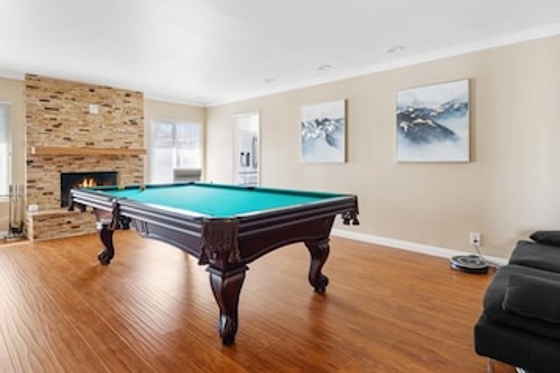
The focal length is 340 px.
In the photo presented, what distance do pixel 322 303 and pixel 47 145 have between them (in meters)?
5.07

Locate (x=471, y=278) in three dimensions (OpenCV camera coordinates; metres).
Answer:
(1.93, 0.90, 3.33)

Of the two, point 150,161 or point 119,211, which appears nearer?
point 119,211

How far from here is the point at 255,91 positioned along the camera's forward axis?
6.28 meters

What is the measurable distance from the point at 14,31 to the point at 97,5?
1.37m

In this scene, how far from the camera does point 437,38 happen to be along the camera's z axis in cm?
348

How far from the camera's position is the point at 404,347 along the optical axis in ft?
7.22

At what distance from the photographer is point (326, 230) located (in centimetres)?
298

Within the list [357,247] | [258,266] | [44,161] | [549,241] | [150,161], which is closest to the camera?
[549,241]

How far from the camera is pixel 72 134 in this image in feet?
19.0

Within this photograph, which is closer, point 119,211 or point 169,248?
point 119,211

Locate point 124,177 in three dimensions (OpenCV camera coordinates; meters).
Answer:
(-2.87, -0.22, 6.46)

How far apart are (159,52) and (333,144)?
272cm

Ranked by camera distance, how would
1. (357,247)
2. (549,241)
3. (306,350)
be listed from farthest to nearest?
(357,247) → (549,241) → (306,350)

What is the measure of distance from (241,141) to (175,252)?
3.45 m

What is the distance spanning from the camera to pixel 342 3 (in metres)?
2.76

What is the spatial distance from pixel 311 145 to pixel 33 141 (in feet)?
14.2

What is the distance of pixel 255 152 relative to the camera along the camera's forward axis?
7.85 m

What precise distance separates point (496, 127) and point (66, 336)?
14.2ft

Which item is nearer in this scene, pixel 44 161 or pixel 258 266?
pixel 258 266

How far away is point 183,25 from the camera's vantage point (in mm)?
3294

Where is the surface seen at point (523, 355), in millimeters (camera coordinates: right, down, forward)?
(1161, 787, 1599)

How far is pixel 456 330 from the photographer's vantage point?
2370 millimetres
